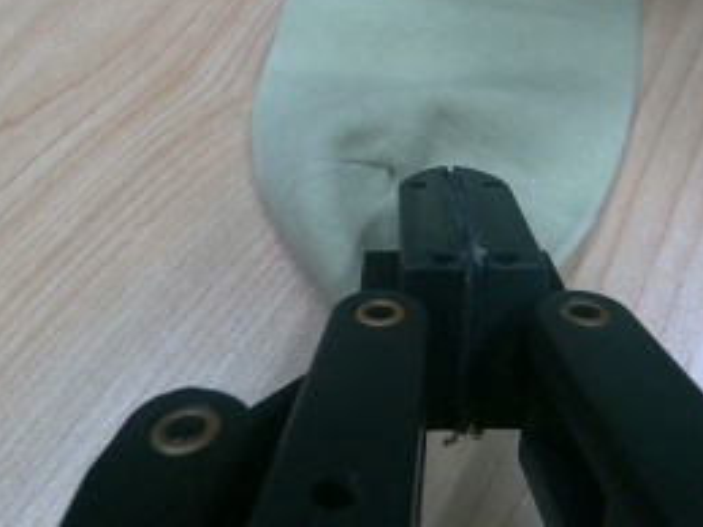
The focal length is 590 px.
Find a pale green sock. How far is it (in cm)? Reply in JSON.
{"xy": [454, 52], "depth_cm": 11.8}
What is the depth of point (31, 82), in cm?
13.9
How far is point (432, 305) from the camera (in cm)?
7.6
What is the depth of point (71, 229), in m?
0.121
